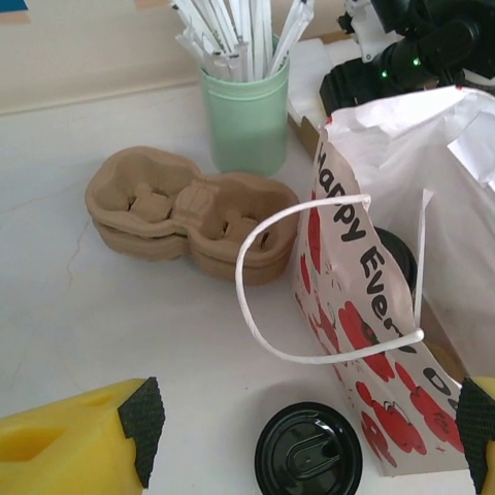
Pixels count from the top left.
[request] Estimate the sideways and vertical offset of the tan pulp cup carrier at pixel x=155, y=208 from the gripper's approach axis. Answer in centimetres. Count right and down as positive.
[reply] [-16.6, 8.3]
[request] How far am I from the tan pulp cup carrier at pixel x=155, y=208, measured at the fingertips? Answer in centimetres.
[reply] 39.6
